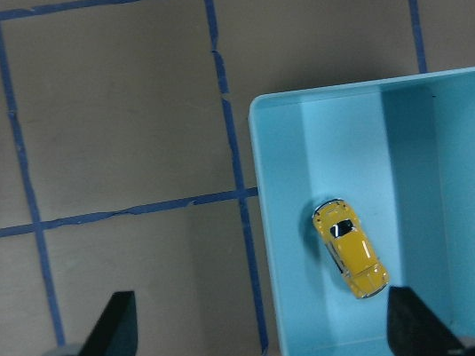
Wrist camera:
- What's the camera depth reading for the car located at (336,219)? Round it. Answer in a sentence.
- The car located at (336,219) is at a depth of 46 cm.
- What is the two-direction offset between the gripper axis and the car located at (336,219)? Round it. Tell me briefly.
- Go 11 cm right and 5 cm down.
